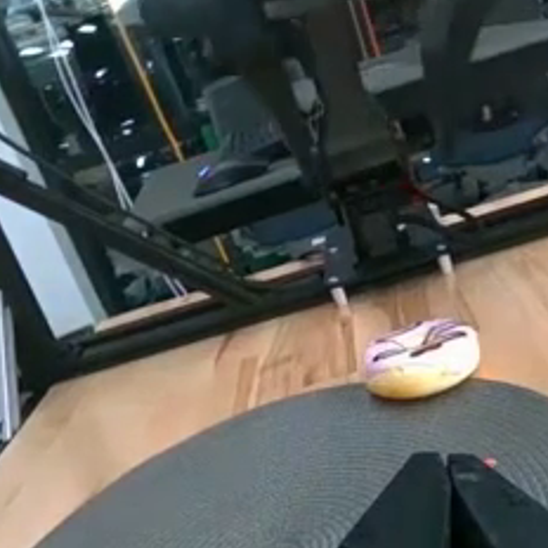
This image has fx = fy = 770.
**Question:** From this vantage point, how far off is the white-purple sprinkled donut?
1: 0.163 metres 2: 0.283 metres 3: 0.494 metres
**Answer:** 3: 0.494 metres

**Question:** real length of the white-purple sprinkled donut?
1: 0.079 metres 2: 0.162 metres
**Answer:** 1: 0.079 metres

